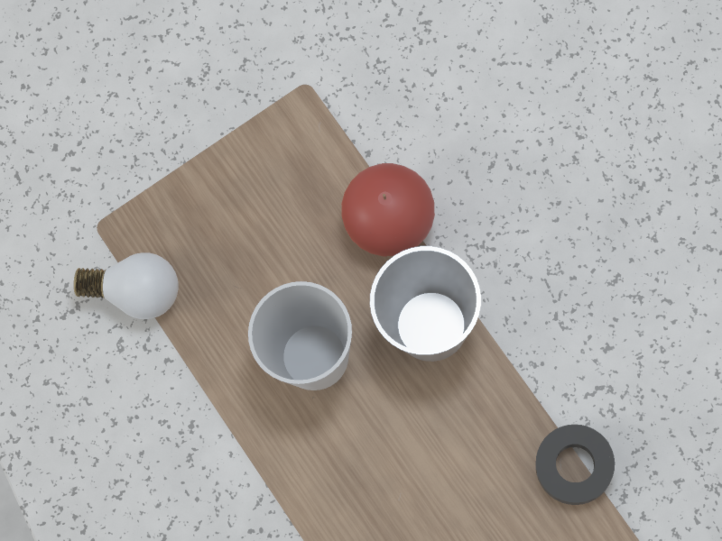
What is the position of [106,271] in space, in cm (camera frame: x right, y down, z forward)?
(-21.7, 0.1, 154.3)

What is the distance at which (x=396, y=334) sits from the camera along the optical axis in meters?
1.52

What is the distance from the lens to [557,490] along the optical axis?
1489 mm

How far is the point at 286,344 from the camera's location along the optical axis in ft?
5.09

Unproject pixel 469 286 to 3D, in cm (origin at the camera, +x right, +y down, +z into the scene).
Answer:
(8.8, 1.3, 146.9)

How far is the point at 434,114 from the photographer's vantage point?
1.59m

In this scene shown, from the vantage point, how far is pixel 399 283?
59.20 inches

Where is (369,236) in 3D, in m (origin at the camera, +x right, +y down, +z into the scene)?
(0.007, -0.028, 1.510)

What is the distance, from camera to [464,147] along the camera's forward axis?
1.58m

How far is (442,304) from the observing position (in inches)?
60.95

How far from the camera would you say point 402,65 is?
1.61 m

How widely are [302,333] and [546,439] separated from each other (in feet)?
0.75

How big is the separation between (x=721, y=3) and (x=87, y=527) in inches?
28.26

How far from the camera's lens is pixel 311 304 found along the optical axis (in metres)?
1.50

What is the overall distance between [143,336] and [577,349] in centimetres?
37.4

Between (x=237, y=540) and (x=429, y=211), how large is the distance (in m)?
0.32

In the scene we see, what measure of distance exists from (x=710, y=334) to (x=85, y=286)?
0.53 meters

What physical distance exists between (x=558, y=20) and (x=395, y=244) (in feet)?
0.87
